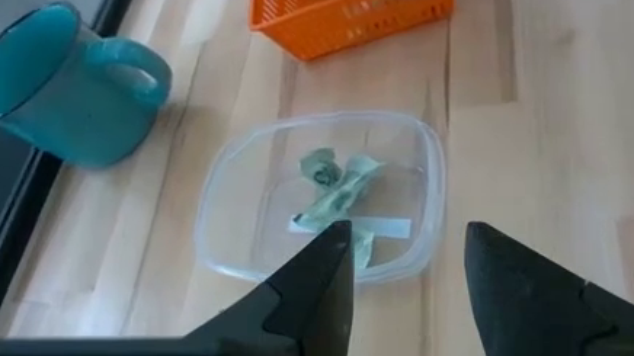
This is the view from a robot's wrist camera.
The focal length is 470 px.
If you covered the half of the photo that does show the teal cup, which half would stay visible, left or right? Answer: right
Where would you grab the teal cup, its right or left side, to pull it out toward the nearest side edge of the image? Answer: left
